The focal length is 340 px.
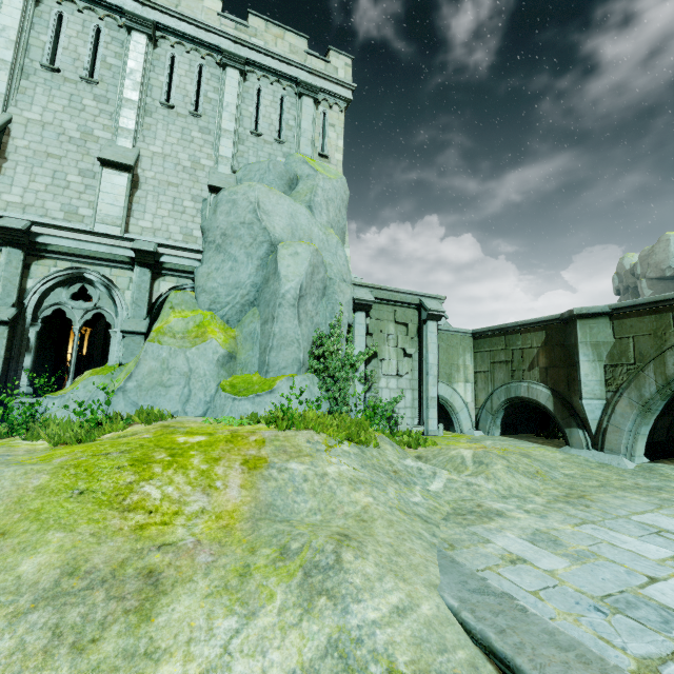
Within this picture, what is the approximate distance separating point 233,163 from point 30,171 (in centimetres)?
617

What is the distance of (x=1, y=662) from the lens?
2480 mm

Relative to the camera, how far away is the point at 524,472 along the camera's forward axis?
326 inches

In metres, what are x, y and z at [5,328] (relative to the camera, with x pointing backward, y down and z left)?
(-9.03, -0.24, 8.88)

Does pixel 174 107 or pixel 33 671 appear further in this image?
pixel 174 107

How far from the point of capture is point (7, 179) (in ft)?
32.5

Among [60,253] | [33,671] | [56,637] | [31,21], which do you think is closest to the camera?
[33,671]

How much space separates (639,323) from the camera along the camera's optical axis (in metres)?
10.2

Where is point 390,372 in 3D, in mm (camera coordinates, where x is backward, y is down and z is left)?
(-13875, 1453, -2190)

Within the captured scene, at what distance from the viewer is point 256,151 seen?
13398mm

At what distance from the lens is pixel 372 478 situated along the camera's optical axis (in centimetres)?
590

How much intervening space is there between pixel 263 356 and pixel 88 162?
28.1ft

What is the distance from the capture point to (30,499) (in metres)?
3.89

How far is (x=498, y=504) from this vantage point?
623 centimetres

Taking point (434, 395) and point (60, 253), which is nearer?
point (60, 253)

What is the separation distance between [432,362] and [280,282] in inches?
308

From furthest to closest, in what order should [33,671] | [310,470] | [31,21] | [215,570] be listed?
1. [31,21]
2. [310,470]
3. [215,570]
4. [33,671]

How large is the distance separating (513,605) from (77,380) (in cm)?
1186

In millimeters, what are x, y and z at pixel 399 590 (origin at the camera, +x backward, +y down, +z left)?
(-3344, 2513, -622)

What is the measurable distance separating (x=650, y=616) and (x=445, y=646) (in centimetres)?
207

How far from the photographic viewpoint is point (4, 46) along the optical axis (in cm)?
1034

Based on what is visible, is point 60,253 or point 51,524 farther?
point 60,253

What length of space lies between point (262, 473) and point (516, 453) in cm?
909
